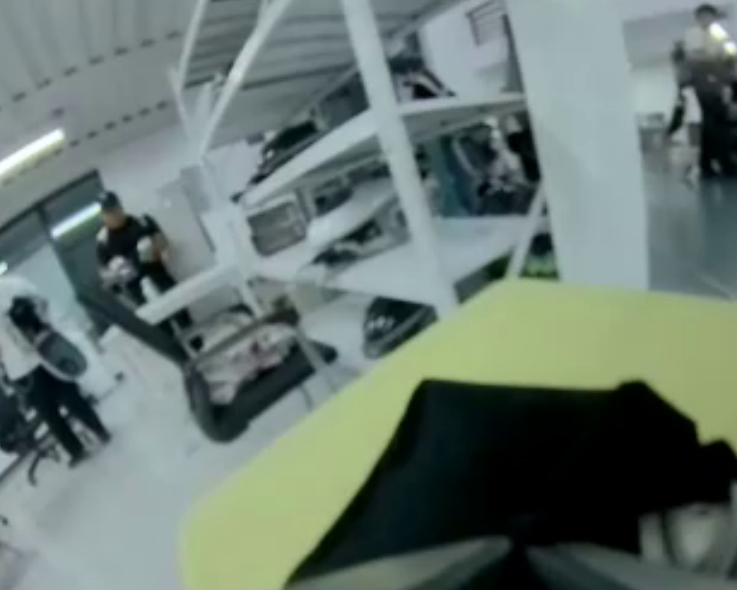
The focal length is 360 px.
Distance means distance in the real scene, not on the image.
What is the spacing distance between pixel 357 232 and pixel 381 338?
46.0 centimetres

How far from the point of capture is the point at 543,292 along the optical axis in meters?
0.522

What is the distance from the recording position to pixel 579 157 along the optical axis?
87.4 centimetres

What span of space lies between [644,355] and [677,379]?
0.053 meters

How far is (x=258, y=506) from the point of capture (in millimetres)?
360

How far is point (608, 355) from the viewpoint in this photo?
13.06 inches

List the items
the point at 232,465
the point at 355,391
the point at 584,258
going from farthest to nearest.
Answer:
the point at 232,465
the point at 584,258
the point at 355,391

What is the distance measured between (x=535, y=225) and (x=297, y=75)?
122.2 cm

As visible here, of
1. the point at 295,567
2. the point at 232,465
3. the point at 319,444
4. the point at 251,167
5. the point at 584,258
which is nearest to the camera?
the point at 295,567

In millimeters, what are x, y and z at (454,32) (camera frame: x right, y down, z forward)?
(1259, -5229, 6558)

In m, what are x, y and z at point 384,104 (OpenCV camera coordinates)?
(0.013, -0.396, 0.759)

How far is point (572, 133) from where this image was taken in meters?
0.862

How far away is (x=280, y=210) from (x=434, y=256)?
15.896 ft

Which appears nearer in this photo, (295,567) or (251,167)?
(295,567)

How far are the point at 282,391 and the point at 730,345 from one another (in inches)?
46.50

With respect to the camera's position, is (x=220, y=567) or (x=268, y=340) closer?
(x=220, y=567)

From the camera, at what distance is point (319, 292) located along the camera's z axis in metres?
3.087

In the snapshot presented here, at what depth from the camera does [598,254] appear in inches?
37.36

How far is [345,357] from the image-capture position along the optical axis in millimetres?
1836

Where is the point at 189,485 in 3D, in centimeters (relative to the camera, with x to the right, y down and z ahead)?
(-99.6, 92.2, 180.4)

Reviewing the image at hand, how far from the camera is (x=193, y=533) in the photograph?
36.7cm

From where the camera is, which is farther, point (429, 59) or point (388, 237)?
point (429, 59)

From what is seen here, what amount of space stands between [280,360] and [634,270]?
124.8 cm
